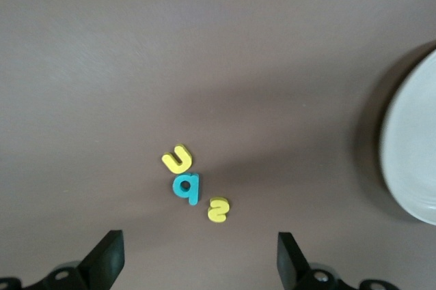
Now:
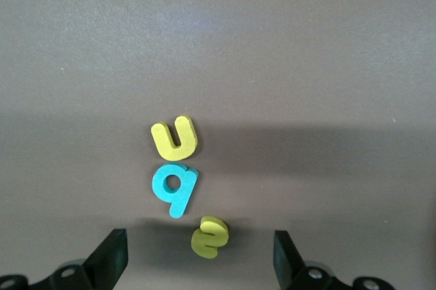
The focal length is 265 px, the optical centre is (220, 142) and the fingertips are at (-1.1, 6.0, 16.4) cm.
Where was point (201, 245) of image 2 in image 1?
[214, 215]
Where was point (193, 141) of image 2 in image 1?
[189, 158]
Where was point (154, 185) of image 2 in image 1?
[175, 190]
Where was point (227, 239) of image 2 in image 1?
[229, 207]
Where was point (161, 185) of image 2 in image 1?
[179, 189]
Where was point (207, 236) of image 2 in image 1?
[216, 209]
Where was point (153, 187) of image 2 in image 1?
[174, 191]
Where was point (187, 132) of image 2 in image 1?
[183, 153]
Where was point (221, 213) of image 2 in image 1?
[221, 193]
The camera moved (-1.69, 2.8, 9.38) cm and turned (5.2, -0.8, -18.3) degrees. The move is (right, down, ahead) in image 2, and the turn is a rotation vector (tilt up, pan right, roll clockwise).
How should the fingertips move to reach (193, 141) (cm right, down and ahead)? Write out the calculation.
Same point in image 1: (189, 158)
Lens distortion: small
Without the rotation = (189, 158) rotated by (-5.2, 0.8, 18.3) degrees = (185, 172)
Disparity in y = 172 − 141 = 31 px
Pixels from centre = 172 − 142 = 30 px
Depth = (focal length × move down − pixels from centre × move ahead) ÷ disparity = (265 × 2.8 − 30 × 9.38) ÷ 31 = (742 − 281.4) ÷ 31 = 460.6 ÷ 31 = 14.9 cm
Right of the camera = (x − centre x) × depth ÷ focal length = (193 − 220) × 14.9 ÷ 265 = -1.5 cm
Down from the camera = (y − centre y) × depth ÷ focal length = (141 − 142) × 14.9 ÷ 265 = -0.1 cm
Offset = (right, down, depth) − fingertips = (-1.5, -0.1, 14.9) − (-1.1, 6.0, 16.4) = (-0.4, -6.1, -1.5) cm
Between the fingers? no
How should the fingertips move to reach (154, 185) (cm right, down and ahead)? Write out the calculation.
Same point in image 1: (175, 190)
Lens distortion: small
Without the rotation = (175, 190) rotated by (-5.2, 0.8, 18.3) degrees = (161, 198)
Disparity in y = 198 − 185 = 13 px
Pixels from centre = 198 − 142 = 56 px
Depth = (focal length × move down − pixels from centre × move ahead) ÷ disparity = (265 × 2.8 − 56 × 9.38) ÷ 13 = (742 − 525.28) ÷ 13 = 216.72 ÷ 13 = 16.7 cm
Right of the camera = (x − centre x) × depth ÷ focal length = (154 − 220) × 16.7 ÷ 265 = -4.2 cm
Down from the camera = (y − centre y) × depth ÷ focal length = (185 − 142) × 16.7 ÷ 265 = 2.7 cm
Offset = (right, down, depth) − fingertips = (-4.2, 2.7, 16.7) − (-1.1, 6.0, 16.4) = (-3.1, -3.3, 0.3) cm
Between the fingers? no
